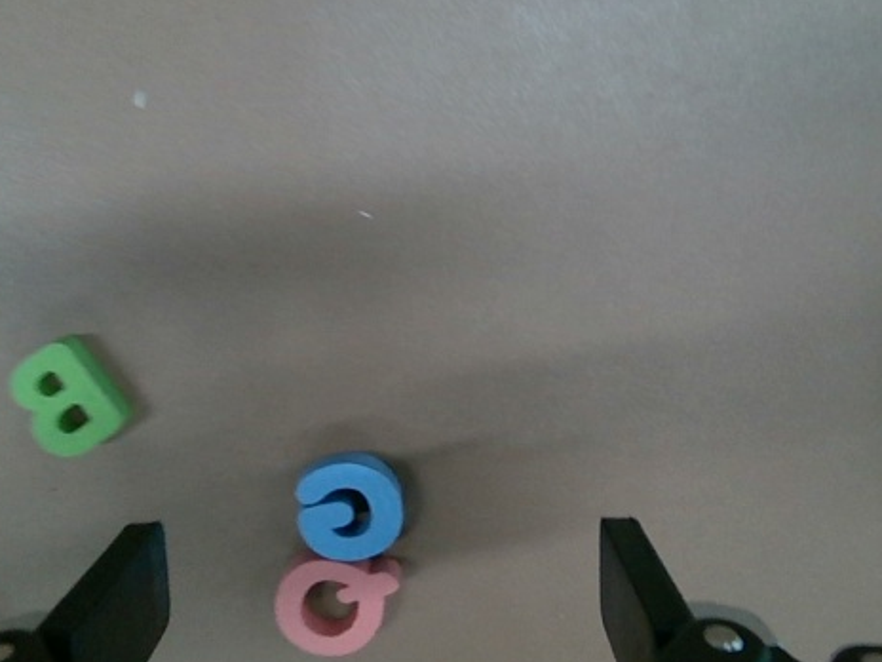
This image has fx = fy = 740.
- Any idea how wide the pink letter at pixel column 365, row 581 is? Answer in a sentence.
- The pink letter at pixel column 365, row 581 measures 1.3 inches across.
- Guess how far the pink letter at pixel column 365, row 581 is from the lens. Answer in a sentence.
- Looking through the camera, the pink letter at pixel column 365, row 581 is about 8.6 inches away.
